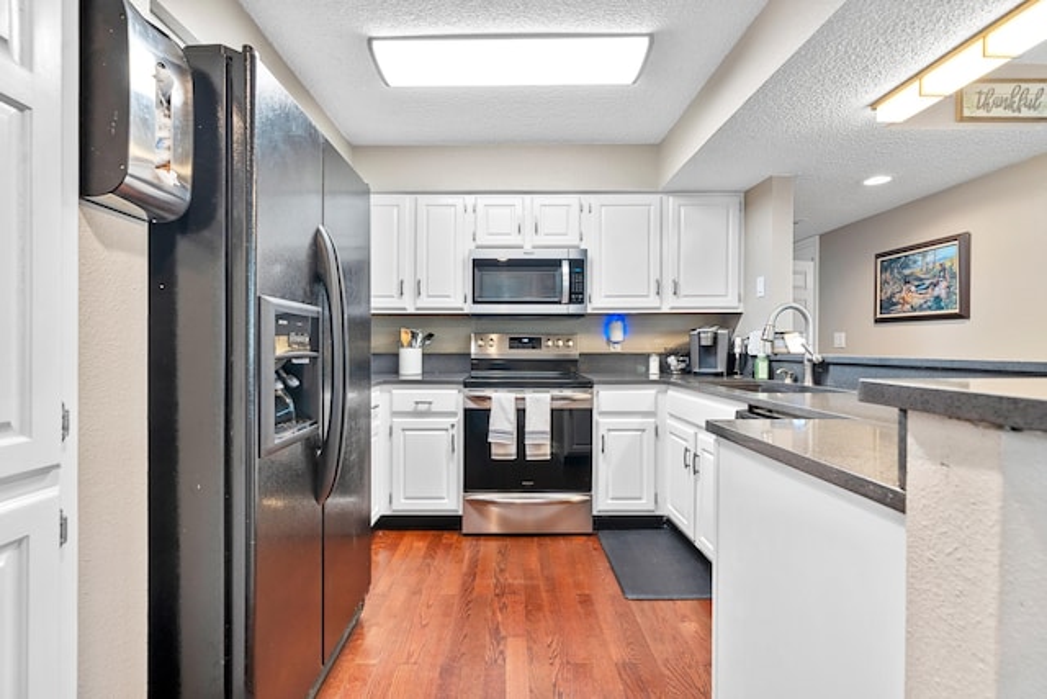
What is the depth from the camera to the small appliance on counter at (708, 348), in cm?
325.8
